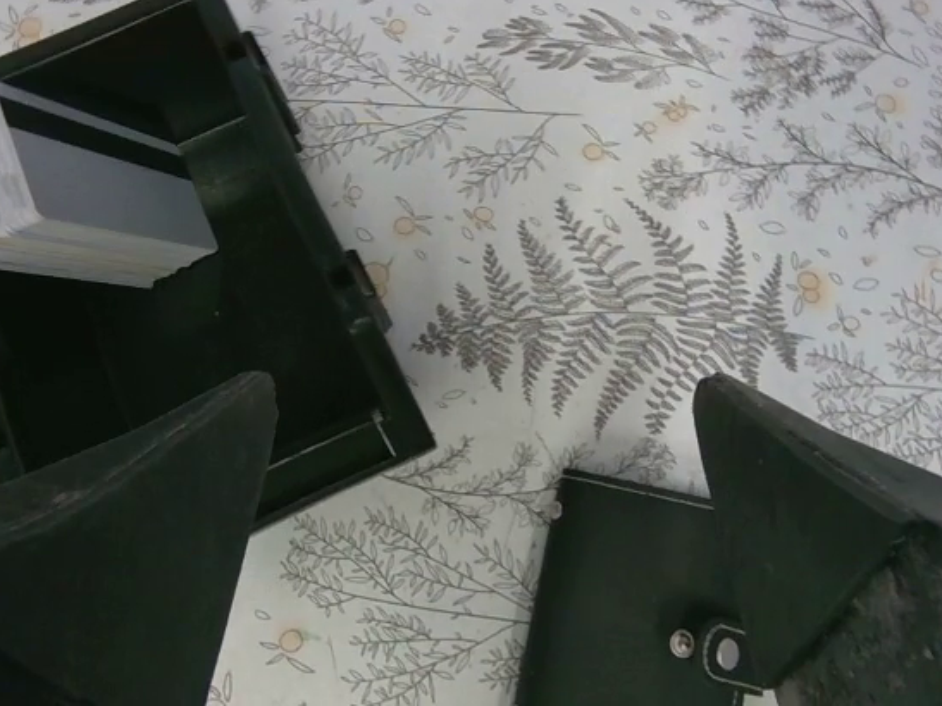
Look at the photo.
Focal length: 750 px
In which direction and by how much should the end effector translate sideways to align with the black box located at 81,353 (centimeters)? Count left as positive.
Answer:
15.6
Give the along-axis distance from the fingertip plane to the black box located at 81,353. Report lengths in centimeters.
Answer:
8.6
